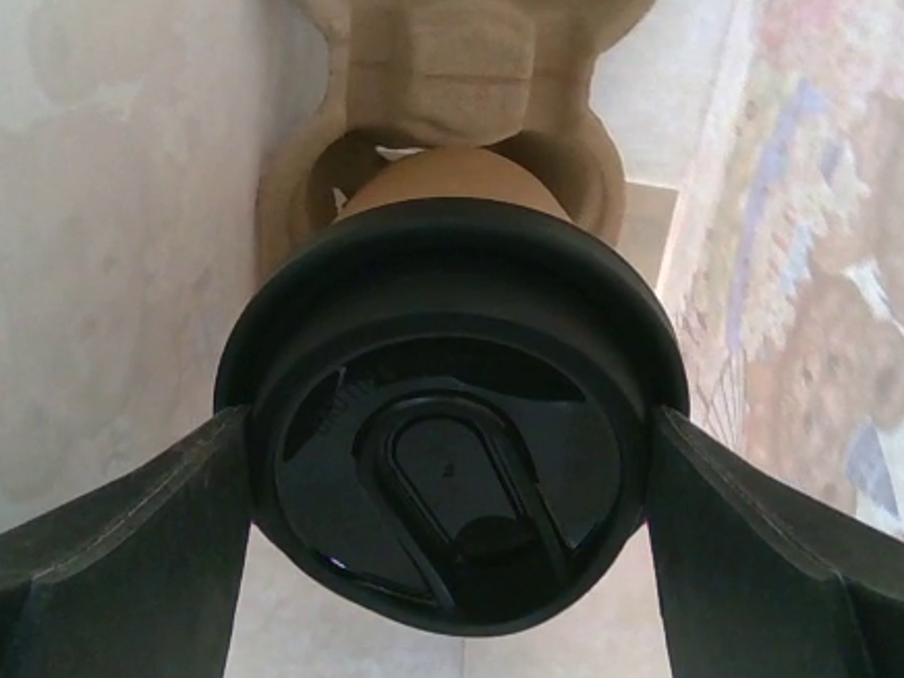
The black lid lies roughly 0.02 m from the fingertips.
